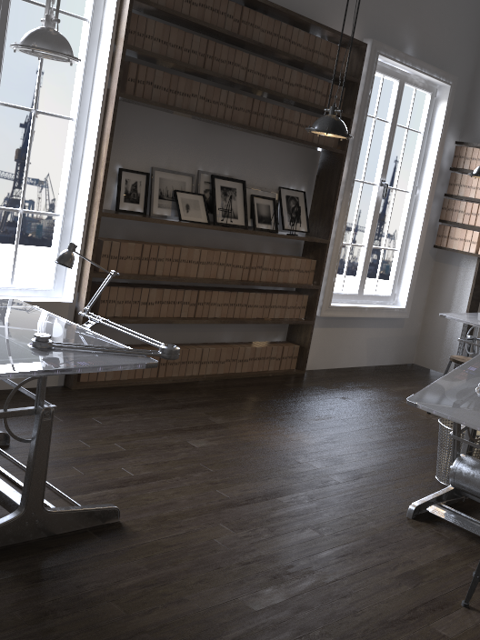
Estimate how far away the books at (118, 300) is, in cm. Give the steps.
Edges: (119, 286), (117, 317)
Real size ≈ 22.7 cm
Size in pixels = √((119 - 117)² + (317 - 286)²) = 31 px
Focal length ≈ 810 px
Depth = focal length × real size / size in pixels = 810 × 22.7 / 31 = 593.1 cm
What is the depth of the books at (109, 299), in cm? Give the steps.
Edges: (112, 285), (107, 318)
Real size ≈ 23.9 cm
Size in pixels = √((112 - 107)² + (318 - 285)²) = 33 px
Depth = focal length × real size / size in pixels = 810 × 23.9 / 33 = 586.6 cm
